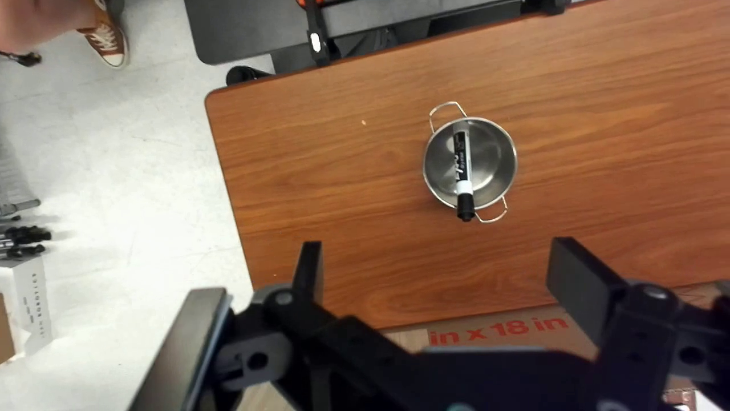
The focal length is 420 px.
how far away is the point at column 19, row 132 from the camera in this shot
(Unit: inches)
54.1

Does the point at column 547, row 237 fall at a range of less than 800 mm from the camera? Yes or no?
Yes.

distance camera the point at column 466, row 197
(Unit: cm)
43.9

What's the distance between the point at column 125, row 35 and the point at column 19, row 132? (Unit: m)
0.506

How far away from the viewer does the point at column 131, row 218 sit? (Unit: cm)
138.1

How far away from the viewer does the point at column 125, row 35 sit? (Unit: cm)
126.0

